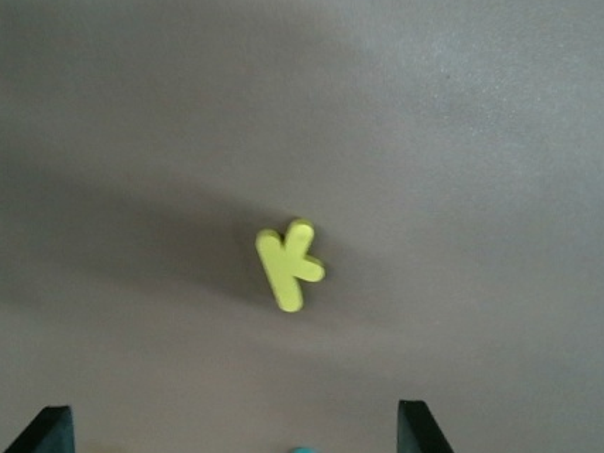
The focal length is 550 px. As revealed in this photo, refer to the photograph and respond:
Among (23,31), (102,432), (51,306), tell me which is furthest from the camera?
(102,432)

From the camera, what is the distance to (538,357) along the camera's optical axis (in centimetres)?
24.0

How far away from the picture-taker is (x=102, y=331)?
228mm

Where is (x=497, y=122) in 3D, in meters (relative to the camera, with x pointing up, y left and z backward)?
(0.039, -0.072, -0.206)

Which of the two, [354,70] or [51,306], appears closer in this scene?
[354,70]

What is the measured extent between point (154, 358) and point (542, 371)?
167 millimetres

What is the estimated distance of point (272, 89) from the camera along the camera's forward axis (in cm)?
19.8

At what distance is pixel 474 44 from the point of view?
0.643ft

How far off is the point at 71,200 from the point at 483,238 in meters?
0.162

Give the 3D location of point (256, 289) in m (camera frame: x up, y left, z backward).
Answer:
(-0.026, 0.019, -0.224)

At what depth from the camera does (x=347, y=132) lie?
205 mm

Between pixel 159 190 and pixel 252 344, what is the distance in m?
0.076

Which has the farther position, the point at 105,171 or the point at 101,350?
the point at 101,350

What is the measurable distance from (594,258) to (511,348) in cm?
5.0

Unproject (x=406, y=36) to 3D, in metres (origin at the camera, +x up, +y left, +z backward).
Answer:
(0.068, -0.037, -0.194)

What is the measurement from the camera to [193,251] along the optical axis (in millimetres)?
218

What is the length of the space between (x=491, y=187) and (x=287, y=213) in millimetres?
79

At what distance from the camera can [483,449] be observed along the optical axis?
0.837ft

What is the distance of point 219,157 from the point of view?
20.6 cm

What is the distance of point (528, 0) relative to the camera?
0.192 metres

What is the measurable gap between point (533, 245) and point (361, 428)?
0.108 m

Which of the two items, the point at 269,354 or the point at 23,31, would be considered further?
the point at 269,354

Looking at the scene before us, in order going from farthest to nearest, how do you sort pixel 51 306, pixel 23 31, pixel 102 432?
pixel 102 432 → pixel 51 306 → pixel 23 31
